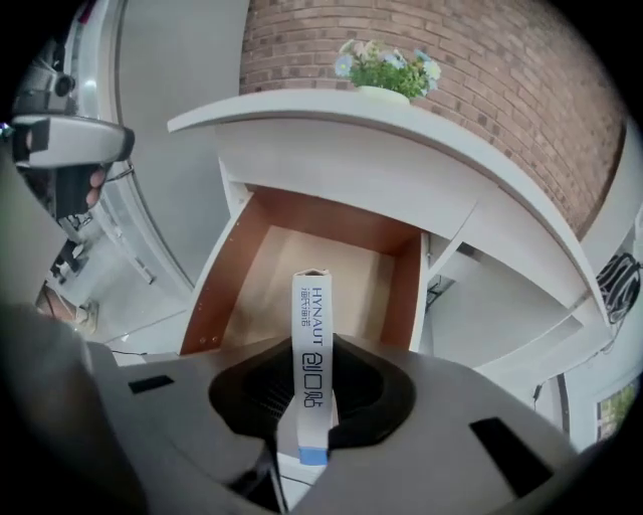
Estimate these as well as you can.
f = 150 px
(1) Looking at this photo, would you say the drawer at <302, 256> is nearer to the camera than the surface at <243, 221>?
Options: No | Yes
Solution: No
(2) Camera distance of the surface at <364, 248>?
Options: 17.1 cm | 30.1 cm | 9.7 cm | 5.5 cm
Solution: 30.1 cm
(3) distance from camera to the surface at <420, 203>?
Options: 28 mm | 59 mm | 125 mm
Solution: 125 mm
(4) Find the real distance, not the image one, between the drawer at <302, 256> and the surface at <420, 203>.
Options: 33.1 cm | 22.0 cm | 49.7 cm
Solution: 22.0 cm
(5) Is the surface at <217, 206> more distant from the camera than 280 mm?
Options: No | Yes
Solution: Yes
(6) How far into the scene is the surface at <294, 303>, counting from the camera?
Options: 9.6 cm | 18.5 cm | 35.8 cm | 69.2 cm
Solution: 9.6 cm
